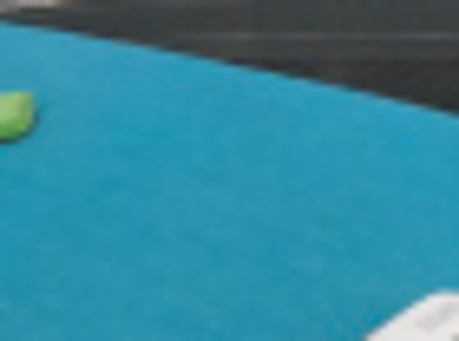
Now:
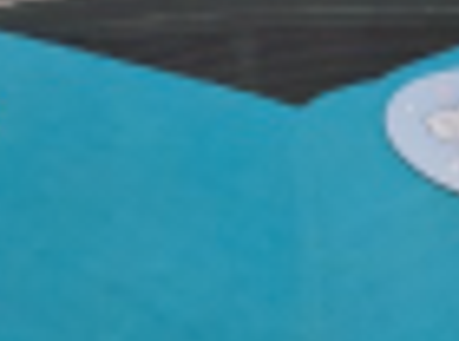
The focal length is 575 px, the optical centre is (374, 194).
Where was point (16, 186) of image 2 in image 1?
[96, 211]
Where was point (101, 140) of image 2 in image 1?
[232, 152]
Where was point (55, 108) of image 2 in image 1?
[144, 110]
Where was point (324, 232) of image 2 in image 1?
out of view
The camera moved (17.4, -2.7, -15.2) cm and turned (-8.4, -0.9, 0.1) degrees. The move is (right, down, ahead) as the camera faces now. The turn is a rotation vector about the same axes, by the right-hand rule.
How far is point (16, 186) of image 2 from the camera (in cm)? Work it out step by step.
In image 1: (96, 211)
Lens distortion: too large to triangulate
Depth ≈ 44.9 cm
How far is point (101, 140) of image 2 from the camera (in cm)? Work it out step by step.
In image 1: (232, 152)
Lens distortion: too large to triangulate
Depth ≈ 49.8 cm
